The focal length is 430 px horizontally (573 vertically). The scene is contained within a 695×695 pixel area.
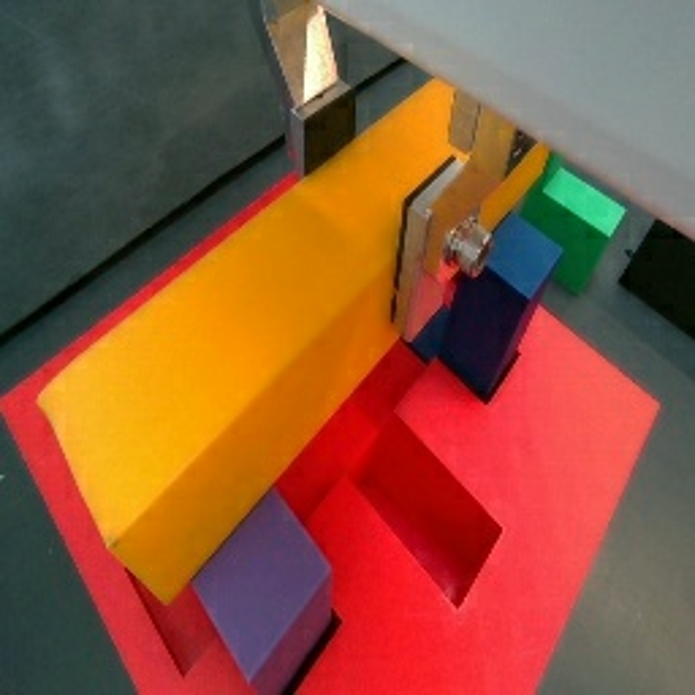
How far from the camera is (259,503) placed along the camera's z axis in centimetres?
12.7

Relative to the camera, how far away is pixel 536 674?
0.156 metres

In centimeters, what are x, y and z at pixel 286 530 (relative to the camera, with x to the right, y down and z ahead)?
(-1.5, 3.9, 12.4)

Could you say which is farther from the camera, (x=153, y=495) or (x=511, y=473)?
(x=511, y=473)

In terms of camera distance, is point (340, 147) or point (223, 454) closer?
point (223, 454)

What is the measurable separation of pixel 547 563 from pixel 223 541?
0.133 metres

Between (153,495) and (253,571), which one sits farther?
(253,571)

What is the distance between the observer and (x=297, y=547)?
122mm

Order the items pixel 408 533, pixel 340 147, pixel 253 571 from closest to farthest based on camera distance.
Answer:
pixel 253 571, pixel 340 147, pixel 408 533

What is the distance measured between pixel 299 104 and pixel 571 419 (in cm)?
16.8

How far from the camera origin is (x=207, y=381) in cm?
9.9

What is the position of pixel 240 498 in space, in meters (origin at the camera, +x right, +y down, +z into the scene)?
(-0.026, 0.029, 0.112)

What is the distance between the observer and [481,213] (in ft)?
0.508

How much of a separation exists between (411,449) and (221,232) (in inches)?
5.80

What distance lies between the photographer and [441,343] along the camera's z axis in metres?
0.214

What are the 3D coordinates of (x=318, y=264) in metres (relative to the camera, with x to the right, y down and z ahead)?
(-0.006, -0.018, 0.117)

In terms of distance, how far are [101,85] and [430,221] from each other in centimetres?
29.6

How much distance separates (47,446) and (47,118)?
0.614 ft

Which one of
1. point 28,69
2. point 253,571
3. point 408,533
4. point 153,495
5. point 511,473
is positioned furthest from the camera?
point 28,69

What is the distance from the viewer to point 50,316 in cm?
29.2

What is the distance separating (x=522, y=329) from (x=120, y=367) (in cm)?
16.7

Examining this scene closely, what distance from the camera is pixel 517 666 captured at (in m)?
0.157

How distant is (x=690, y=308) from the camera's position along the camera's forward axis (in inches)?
11.48
